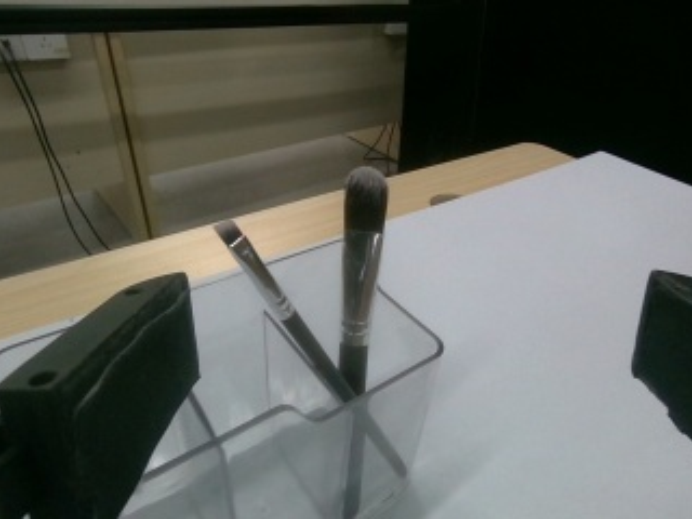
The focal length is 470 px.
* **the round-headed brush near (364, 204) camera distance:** 17.9 cm
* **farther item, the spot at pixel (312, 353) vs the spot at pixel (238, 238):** The spot at pixel (312, 353)
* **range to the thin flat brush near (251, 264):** 13.1 cm
